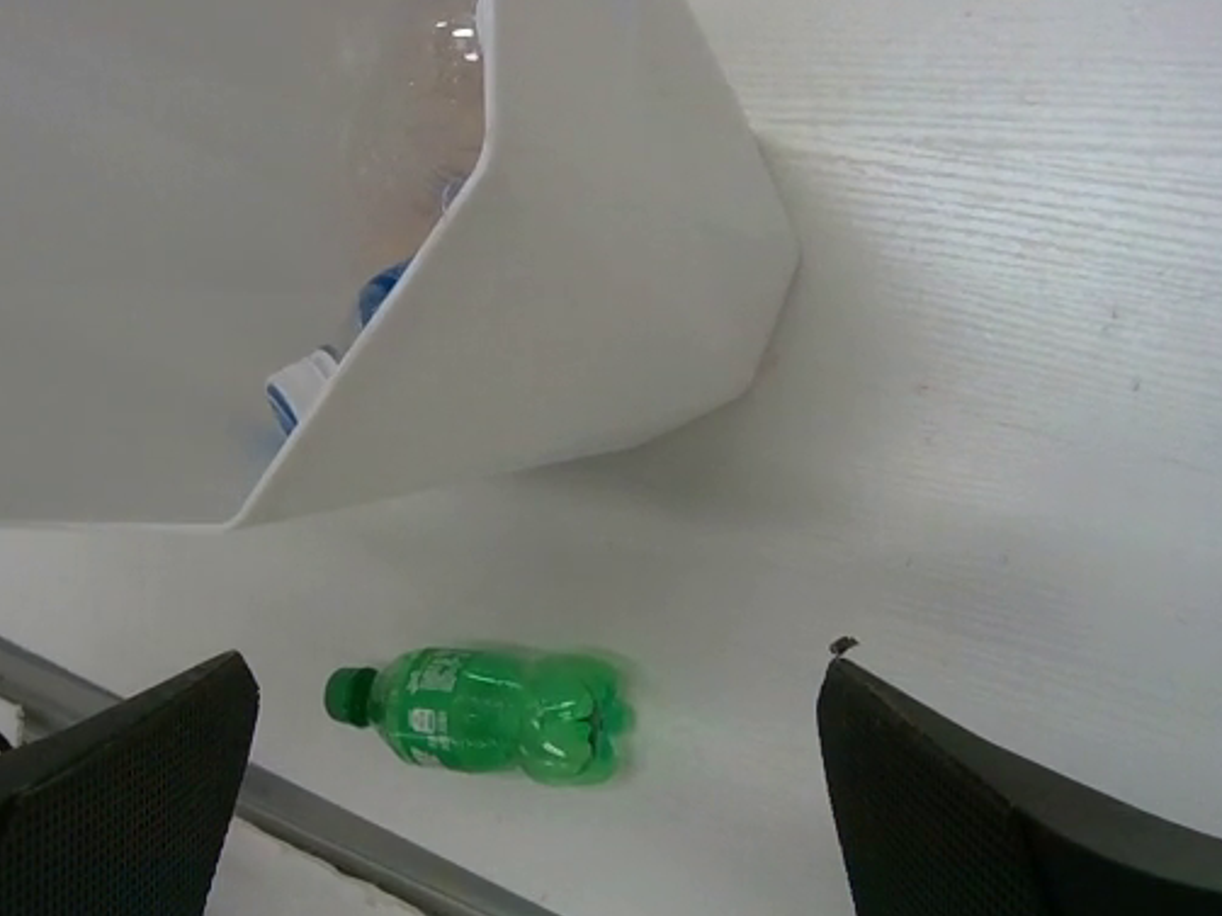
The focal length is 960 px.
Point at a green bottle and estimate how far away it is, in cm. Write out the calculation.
Position in the image: (472, 710)
Edge pixels: (472, 770), (481, 651)
Apparent size = √((481 − 472)² + (770 − 651)²) = 119 px
Actual size ≈ 5.6 cm
Depth = focal length × actual size / apparent size = 960 × 5.6 / 119 = 45.2 cm
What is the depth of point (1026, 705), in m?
0.385
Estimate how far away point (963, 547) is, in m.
0.391
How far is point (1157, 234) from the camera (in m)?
0.349
